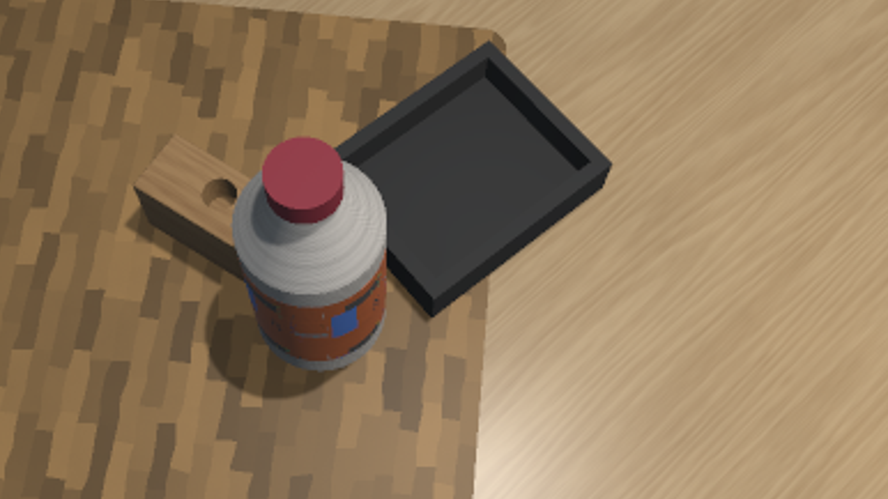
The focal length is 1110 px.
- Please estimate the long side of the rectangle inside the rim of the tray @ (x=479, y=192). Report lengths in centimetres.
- Roughly 10 cm.
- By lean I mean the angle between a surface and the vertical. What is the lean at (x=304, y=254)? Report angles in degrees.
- Roughly 33 degrees.
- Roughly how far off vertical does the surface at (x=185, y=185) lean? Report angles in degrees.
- Roughly 90 degrees.
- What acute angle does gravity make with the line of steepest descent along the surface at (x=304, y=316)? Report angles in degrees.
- Roughly 0 degrees.
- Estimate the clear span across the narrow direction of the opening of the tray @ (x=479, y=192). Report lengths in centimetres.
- Roughly 8 cm.
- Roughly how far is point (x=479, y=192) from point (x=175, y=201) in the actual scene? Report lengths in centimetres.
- Roughly 15 cm.
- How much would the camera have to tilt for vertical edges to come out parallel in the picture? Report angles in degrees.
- Roughly 66 degrees.
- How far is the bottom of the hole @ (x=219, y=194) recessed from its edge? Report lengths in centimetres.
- Roughly 2 cm.
